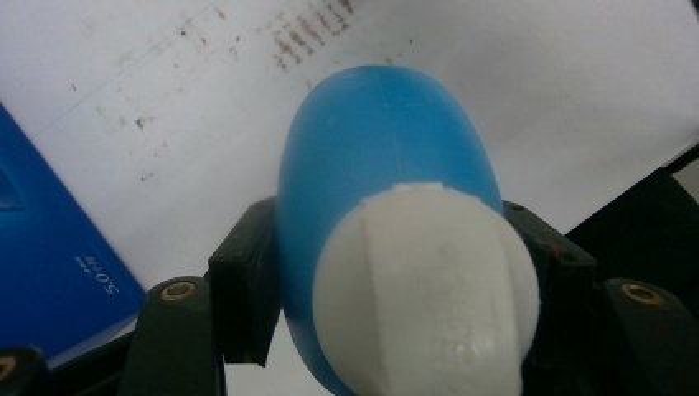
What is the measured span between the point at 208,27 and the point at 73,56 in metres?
0.107

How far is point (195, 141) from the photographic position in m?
0.274

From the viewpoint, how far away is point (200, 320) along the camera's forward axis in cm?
6.1

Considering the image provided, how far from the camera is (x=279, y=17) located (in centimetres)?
27.1

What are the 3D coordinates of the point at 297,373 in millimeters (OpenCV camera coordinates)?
(-40, 135, 275)

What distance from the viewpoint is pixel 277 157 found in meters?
0.273

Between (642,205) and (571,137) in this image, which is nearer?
(571,137)

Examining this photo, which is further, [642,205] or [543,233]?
[642,205]

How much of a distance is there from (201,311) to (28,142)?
0.996 ft

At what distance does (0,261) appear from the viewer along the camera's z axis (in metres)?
0.193

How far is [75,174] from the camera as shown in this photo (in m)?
0.273

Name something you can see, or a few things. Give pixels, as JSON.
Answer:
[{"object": "blue bottle", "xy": [371, 155]}]

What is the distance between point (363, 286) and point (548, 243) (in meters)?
0.048

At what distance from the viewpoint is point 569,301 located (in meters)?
0.073

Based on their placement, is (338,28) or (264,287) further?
(338,28)

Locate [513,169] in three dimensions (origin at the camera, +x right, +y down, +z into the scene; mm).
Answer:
(125, -22, 272)

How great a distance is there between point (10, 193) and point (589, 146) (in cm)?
40.2

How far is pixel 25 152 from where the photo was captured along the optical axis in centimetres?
25.8
